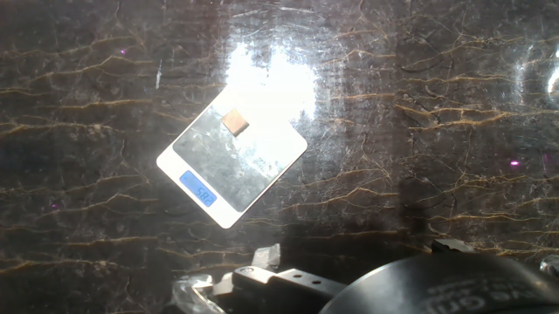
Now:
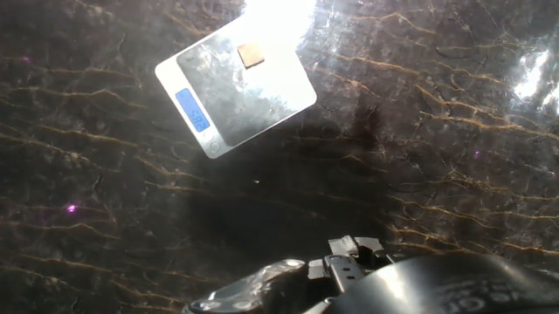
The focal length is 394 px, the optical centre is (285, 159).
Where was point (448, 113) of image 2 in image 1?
[436, 121]
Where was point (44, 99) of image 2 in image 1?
[67, 218]
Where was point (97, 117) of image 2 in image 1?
[115, 221]
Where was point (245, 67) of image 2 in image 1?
[234, 135]
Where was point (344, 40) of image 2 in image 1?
[316, 86]
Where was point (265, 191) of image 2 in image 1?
[287, 247]
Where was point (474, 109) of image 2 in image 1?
[460, 110]
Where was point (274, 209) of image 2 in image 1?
[301, 263]
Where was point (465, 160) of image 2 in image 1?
[471, 161]
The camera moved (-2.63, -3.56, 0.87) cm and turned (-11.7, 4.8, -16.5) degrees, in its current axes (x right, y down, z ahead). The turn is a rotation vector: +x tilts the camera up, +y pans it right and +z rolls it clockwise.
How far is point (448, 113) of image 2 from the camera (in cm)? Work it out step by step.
In image 1: (436, 121)
Lens distortion: small
Corrected for the turn = (436, 121) rotated by (11.7, -4.8, 16.5) degrees = (419, 81)
Disparity in y = 81 - 113 = -32 px
Pixels from centre = 81 - 159 = -78 px
Depth = (focal length × move down - pixels from centre × move ahead) / disparity = (394 × (-3.56) - (-78) × 0.87) / (-32) = (-1402.64 - (-67.86)) / (-32) = -1334.78 / (-32) = 41.7 cm
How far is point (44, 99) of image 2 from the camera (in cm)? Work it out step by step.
In image 1: (67, 218)
Lens distortion: small
Corrected for the turn = (67, 218) rotated by (11.7, -4.8, 16.5) degrees = (24, 66)
Disparity in y = 66 - 99 = -33 px
Pixels from centre = 66 - 159 = -93 px
Depth = (focal length × move down - pixels from centre × move ahead) / disparity = (394 × (-3.56) - (-93) × 0.87) / (-33) = (-1402.64 - (-80.91)) / (-33) = -1321.73 / (-33) = 40.1 cm
